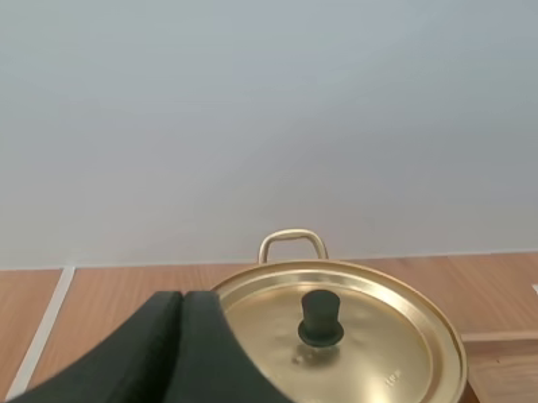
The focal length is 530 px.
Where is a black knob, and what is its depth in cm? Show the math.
Location: (320, 330)
Edges: (320, 290), (320, 347)
Size in pixels = 347 - 290 = 57 px
Real size ≈ 3.3 cm
Distance = focal length * real size / size in pixels = 530 * 3.3 / 57 = 30.7 cm
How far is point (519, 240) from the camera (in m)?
0.540
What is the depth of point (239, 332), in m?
0.331
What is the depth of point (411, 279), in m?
0.505
